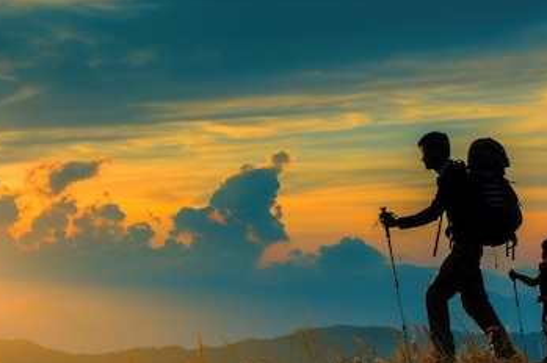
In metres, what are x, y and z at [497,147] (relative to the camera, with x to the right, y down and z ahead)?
(2.43, -0.37, 12.42)

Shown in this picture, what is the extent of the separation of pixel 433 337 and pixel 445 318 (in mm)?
645

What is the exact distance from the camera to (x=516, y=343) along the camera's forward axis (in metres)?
13.1

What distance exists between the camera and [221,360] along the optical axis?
11929 mm

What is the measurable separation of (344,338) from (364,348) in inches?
75.2

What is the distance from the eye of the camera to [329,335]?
12.3 meters

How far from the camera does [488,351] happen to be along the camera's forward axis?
11.0 m

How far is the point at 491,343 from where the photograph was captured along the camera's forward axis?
1157cm

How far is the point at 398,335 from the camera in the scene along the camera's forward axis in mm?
11615

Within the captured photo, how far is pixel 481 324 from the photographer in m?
12.4

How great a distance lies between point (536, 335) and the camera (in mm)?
13575

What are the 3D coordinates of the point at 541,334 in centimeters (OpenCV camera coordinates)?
(316, 180, 1343)

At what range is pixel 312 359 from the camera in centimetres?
1136

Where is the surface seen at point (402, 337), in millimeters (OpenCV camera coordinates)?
(1301, 1580, 11590)
